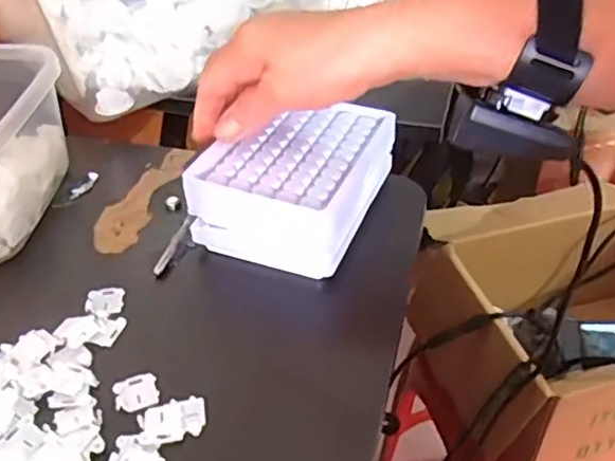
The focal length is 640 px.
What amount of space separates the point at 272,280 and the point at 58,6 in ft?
1.17

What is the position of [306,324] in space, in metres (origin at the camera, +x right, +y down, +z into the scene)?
(-0.001, 0.055, 0.377)

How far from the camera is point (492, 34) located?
1.092ft

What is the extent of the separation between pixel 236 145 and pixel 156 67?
7.34 inches

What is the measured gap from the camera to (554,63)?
1.103ft

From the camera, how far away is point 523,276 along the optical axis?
72.7 centimetres

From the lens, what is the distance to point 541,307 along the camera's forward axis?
759 millimetres

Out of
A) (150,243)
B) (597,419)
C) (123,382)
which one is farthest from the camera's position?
(597,419)

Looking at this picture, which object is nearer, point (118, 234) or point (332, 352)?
point (332, 352)

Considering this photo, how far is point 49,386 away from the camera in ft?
1.09

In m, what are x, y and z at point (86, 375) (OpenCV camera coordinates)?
(-0.117, 0.077, 0.339)

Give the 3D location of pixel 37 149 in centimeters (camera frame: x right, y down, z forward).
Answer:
(-19.6, -5.9, 46.4)

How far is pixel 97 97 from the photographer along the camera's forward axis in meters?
0.54

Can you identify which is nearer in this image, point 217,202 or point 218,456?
point 218,456

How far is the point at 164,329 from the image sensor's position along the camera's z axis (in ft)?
1.22

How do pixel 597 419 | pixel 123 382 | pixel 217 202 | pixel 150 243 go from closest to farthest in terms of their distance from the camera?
pixel 123 382, pixel 217 202, pixel 150 243, pixel 597 419

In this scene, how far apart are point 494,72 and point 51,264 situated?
0.29 meters

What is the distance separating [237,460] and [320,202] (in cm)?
15.1

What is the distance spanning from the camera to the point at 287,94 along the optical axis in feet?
1.19

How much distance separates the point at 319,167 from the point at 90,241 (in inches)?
6.48

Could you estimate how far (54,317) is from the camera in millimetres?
373

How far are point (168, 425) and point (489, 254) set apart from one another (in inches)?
18.67

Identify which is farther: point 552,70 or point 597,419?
point 597,419
